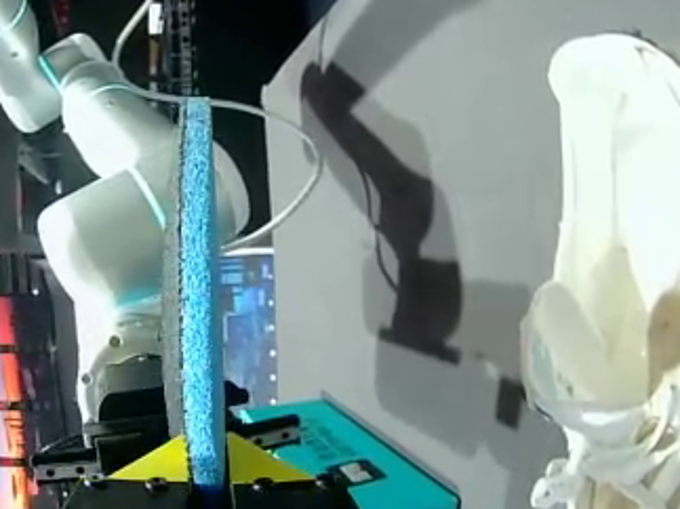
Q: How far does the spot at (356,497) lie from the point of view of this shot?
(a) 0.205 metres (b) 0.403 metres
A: b
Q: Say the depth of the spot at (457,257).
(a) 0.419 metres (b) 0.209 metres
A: a
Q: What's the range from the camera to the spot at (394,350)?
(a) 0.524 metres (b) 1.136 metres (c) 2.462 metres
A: a
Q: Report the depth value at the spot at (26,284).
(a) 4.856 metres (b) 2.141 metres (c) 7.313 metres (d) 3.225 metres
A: a
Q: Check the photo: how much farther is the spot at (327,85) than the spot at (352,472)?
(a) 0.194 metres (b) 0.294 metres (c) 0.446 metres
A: a
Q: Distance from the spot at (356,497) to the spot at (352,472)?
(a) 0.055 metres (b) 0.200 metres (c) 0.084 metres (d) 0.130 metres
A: a
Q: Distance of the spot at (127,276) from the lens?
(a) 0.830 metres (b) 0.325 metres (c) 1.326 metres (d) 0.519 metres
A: b
